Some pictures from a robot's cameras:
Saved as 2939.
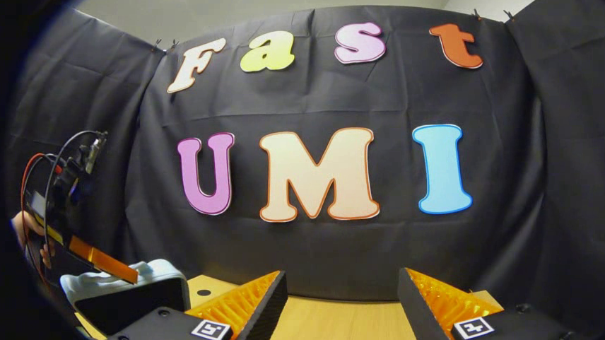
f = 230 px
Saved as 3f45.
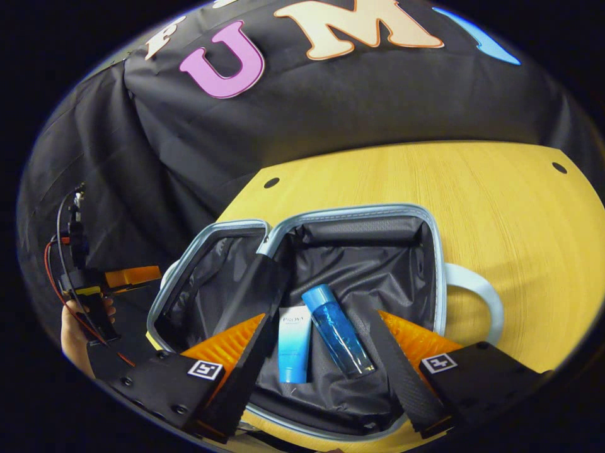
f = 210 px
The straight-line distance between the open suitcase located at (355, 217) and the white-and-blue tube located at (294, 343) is 20.1 cm.
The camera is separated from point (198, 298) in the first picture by 62.6 cm.
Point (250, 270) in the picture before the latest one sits 71.3 cm from the camera.
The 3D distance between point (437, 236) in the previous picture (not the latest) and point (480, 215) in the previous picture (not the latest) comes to 16.2 cm.
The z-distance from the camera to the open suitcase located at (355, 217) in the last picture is 26.2 cm.
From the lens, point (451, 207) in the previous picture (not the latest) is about 55.1 cm away.
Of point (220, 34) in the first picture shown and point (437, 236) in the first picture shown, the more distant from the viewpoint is point (220, 34) in the first picture shown.
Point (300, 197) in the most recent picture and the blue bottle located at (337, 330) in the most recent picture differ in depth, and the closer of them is the blue bottle located at (337, 330) in the most recent picture.
